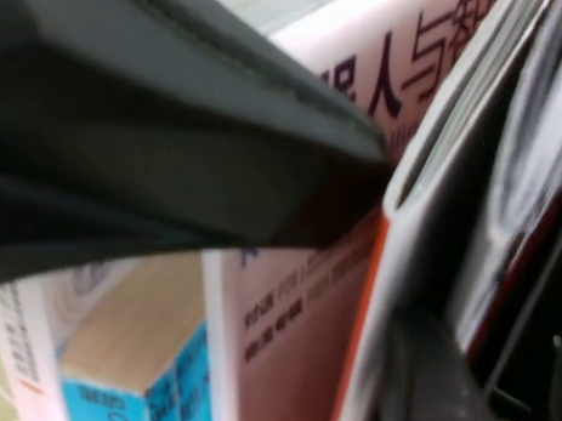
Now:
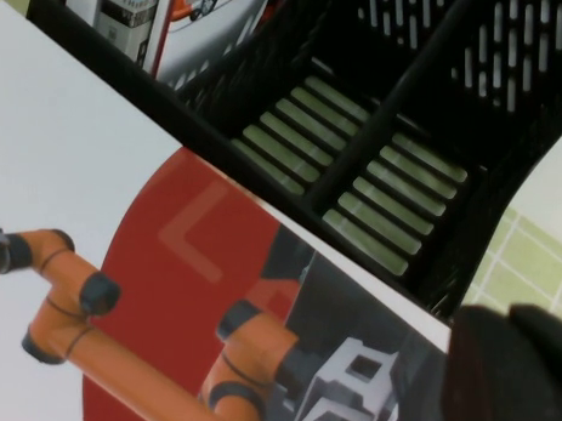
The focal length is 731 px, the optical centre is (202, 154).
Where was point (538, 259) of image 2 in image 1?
out of view
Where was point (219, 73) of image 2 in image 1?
out of view
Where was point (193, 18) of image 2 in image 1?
out of view
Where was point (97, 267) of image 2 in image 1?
out of view
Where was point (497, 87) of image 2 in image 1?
out of view
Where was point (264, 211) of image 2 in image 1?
out of view
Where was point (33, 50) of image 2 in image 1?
out of view
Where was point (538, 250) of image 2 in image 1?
out of view
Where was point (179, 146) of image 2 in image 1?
out of view
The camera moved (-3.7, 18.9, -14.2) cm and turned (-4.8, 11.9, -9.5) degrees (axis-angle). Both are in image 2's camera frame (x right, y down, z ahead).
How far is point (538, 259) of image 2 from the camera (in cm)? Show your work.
In image 1: out of view, so can't triangulate
Depth by eye ≈ 51.3 cm
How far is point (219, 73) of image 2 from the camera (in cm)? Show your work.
In image 1: out of view, so can't triangulate
Depth by eye ≈ 42.5 cm
